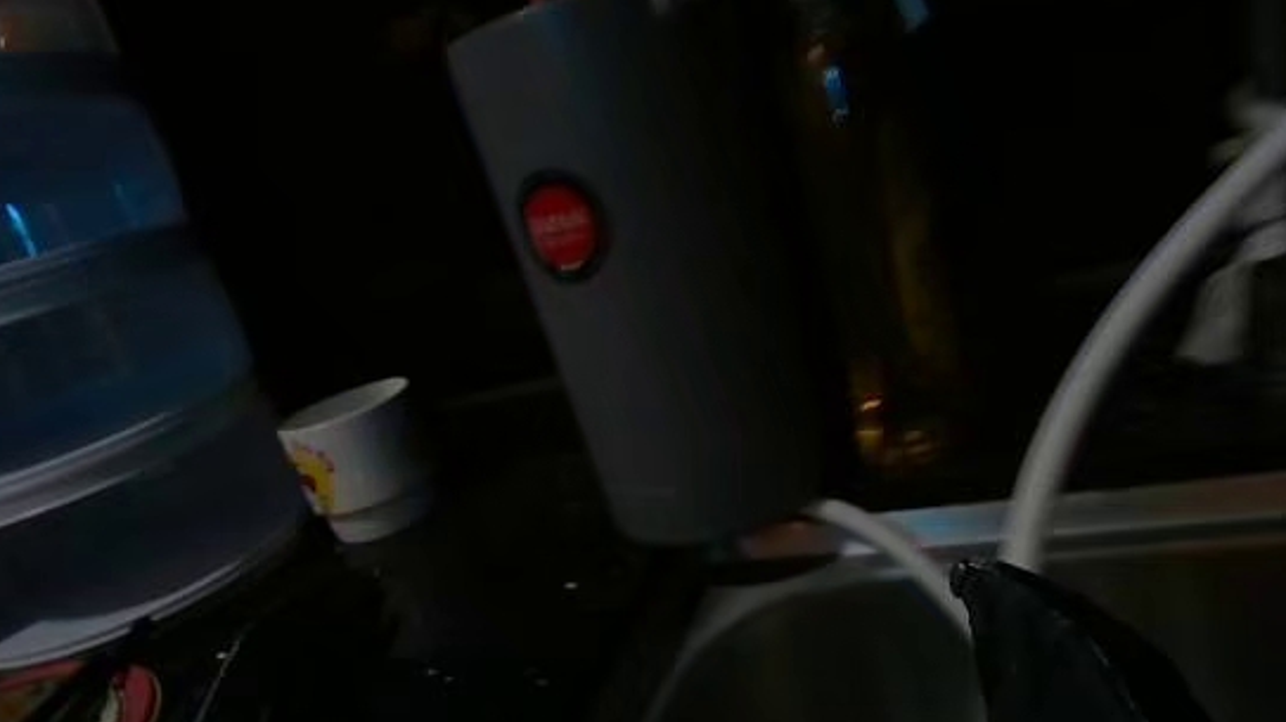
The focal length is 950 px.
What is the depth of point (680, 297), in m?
0.403
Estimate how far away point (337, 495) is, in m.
0.584
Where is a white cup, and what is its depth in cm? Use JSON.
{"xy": [354, 446], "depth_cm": 57.3}
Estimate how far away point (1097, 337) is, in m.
0.297
